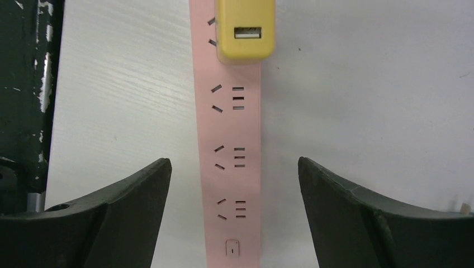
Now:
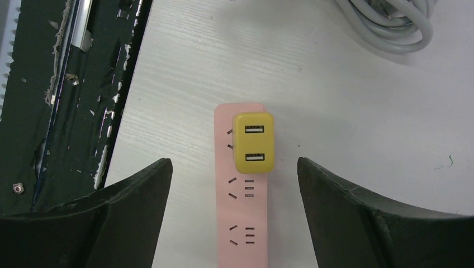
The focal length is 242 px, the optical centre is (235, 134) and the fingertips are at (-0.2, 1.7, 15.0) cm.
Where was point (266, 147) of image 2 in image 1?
[264, 18]
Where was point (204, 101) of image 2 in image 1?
out of view
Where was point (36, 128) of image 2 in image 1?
out of view
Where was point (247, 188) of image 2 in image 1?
[236, 98]
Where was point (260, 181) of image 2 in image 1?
[251, 87]
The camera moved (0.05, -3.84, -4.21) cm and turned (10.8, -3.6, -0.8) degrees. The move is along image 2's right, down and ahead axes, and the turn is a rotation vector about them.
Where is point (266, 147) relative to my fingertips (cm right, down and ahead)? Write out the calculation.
In image 1: (264, 18)
Lens distortion: small
Without the rotation = (264, 18) rotated by (-10.8, 3.6, 0.8) degrees = (278, 70)
Parallax in y = 70 − 147 = -77 px
Pixels from centre = 70 − 134 = -64 px
Depth = (focal length × move down − pixels from centre × move ahead) ÷ parallax = (242 × (-3.84) − (-64) × (-4.21)) ÷ (-77) = (-929.28 − 269.44) ÷ (-77) = -1198.72 ÷ (-77) = 15.6 cm
Right of the camera = (x − centre x) × depth ÷ focal length = (266 − 235) × 15.6 ÷ 242 = 2.0 cm
Down from the camera = (y − centre y) × depth ÷ focal length = (147 − 134) × 15.6 ÷ 242 = 0.8 cm
Offset = (right, down, depth) − fingertips = (2.0, 0.8, 15.6) − (-0.2, 1.7, 15.0) = (2.2, -0.9, 0.6) cm
Would closing now pinch that exact spot? maybe
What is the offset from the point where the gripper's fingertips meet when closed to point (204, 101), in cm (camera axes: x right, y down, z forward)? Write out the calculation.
In image 1: out of view, so can't triangulate
Estimated depth ≈ 22.9 cm
Right of the camera = (x − centre x) × depth ÷ focal length = (204 − 235) × 22.9 ÷ 242 = -2.9 cm
Down from the camera = (y − centre y) × depth ÷ focal length = (101 − 134) × 22.9 ÷ 242 = -3.1 cm
Offset = (right, down, depth) − fingertips = (-2.9, -3.1, 22.9) − (-0.2, 1.7, 15.0) = (-2.7, -4.8, 7.9) cm
Would closing now pinch that exact spot? no
